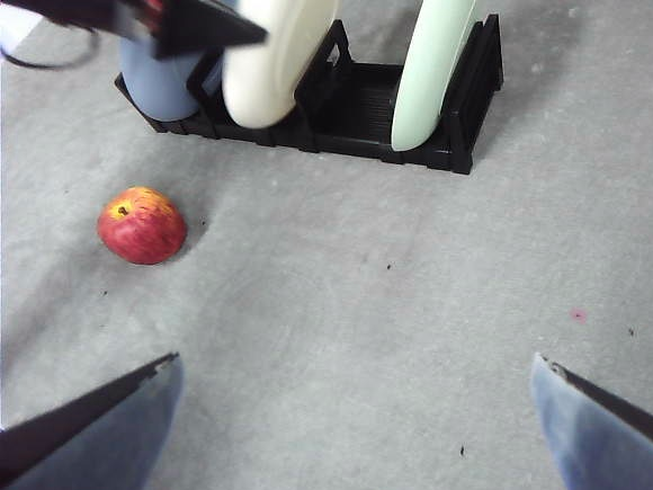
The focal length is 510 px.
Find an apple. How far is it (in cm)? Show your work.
Location: (142, 225)
Endpoints: (113, 198), (171, 256)
Apparent size = √((171 - 113)² + (256 - 198)²) = 82 px
Real size ≈ 7.6 cm
Depth = focal length × real size / apparent size = 510 × 7.6 / 82 = 47.3 cm
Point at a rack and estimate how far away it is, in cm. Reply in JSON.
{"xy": [360, 101], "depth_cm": 54.4}
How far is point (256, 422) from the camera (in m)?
0.41
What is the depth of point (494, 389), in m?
0.38
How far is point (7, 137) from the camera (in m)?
0.71
